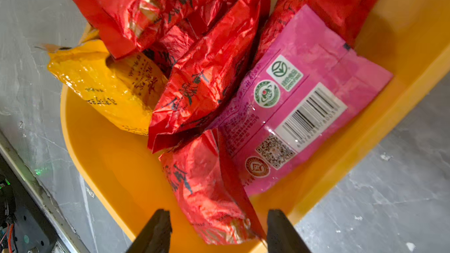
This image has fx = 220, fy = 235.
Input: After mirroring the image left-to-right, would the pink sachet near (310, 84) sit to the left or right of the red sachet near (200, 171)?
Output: left
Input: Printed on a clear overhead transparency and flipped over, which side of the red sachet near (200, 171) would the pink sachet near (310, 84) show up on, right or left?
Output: left
